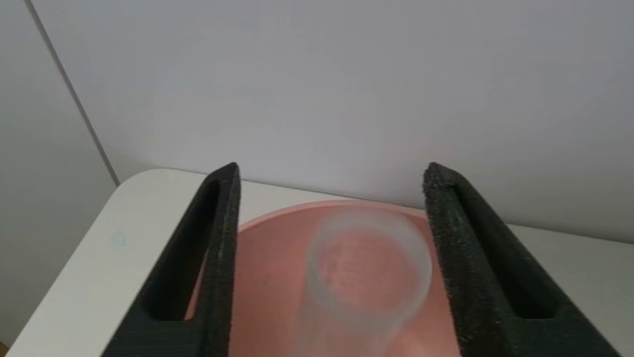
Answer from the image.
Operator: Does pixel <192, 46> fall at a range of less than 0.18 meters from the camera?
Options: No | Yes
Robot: No
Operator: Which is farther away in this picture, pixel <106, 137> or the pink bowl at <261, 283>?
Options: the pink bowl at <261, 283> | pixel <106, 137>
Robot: pixel <106, 137>
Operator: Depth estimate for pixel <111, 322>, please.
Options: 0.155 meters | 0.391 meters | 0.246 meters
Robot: 0.246 meters
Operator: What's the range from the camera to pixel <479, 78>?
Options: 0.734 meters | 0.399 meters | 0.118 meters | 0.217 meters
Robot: 0.217 meters
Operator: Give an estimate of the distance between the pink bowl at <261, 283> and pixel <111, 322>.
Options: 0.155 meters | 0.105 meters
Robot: 0.105 meters
